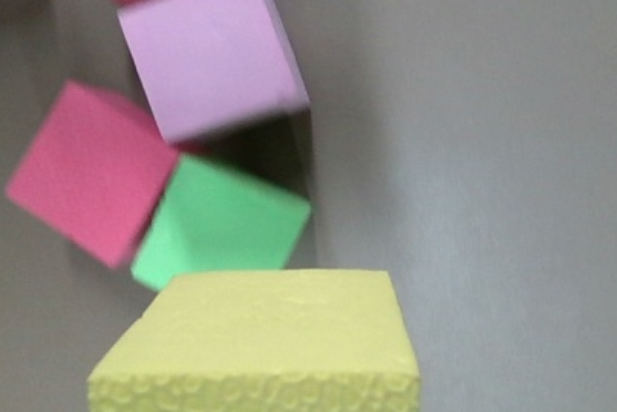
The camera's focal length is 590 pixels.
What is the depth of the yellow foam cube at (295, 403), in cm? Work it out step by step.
Actual size ≈ 5.8 cm
Edges: (89, 403), (417, 403)
Size in pixels = 417 − 89 = 328 px
Distance from the camera = focal length × actual size / size in pixels = 590 × 5.8 / 328 = 10.4 cm
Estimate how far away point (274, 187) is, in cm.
30.6
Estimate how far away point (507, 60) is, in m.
0.30
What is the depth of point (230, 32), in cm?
25.1
